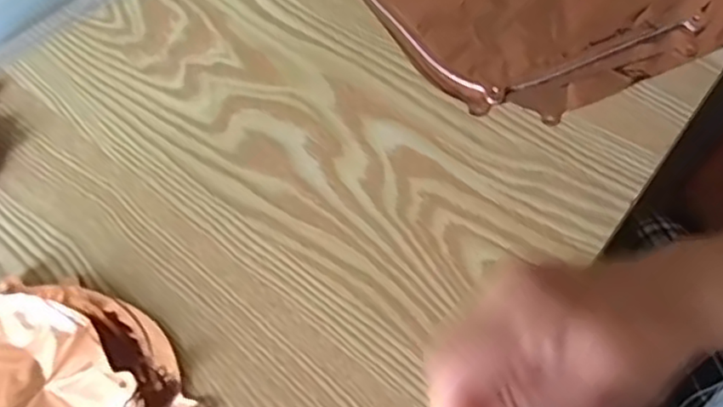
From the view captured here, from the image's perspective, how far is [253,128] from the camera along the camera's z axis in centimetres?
45.2

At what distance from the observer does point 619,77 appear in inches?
16.38

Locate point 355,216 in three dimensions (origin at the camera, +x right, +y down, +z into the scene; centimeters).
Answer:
(-0.2, 0.7, 40.8)

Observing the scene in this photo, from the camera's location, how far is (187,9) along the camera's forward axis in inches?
20.18

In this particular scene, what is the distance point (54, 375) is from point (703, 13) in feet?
1.516

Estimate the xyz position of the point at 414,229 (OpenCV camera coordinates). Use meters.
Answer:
(0.033, 0.015, 0.396)

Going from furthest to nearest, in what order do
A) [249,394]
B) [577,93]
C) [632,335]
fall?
[577,93]
[249,394]
[632,335]

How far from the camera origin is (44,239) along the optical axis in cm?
44.7

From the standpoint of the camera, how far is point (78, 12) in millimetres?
536

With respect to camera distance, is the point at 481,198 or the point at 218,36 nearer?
the point at 481,198

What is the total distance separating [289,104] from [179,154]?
0.257 feet

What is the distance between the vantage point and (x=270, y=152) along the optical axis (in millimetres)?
441

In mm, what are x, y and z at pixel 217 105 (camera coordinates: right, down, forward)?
(-97, -69, 465)

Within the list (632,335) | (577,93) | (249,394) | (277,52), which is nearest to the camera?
(632,335)

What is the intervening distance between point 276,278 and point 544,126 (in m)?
0.192

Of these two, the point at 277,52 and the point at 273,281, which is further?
the point at 277,52

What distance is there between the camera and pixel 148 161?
1.501ft

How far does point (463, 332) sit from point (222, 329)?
19.1 centimetres

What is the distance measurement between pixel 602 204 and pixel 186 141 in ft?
0.904

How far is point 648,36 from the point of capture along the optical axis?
0.423 metres

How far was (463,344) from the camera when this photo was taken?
239 mm

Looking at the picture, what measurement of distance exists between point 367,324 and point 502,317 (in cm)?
15.1

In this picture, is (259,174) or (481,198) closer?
(481,198)
